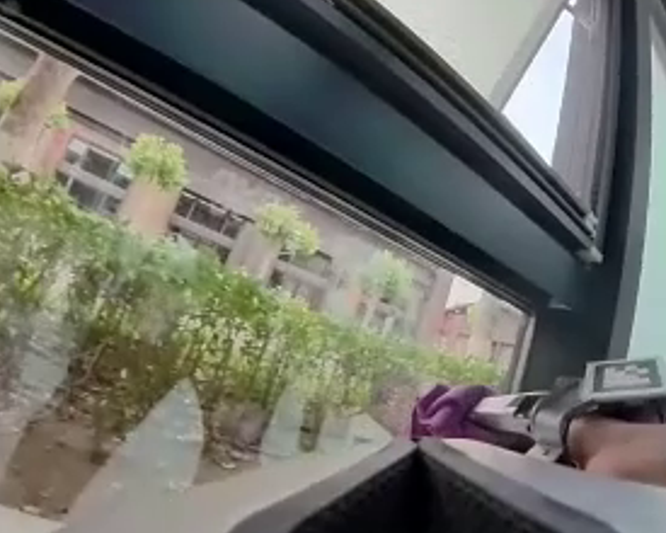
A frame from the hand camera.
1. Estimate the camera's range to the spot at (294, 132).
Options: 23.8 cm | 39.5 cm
23.8 cm
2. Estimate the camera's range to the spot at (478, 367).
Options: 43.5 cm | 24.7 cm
43.5 cm
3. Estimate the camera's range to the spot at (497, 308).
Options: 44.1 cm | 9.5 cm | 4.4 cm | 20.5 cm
44.1 cm
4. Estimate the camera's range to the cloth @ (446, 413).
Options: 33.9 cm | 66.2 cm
33.9 cm
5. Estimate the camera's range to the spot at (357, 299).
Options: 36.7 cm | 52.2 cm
36.7 cm
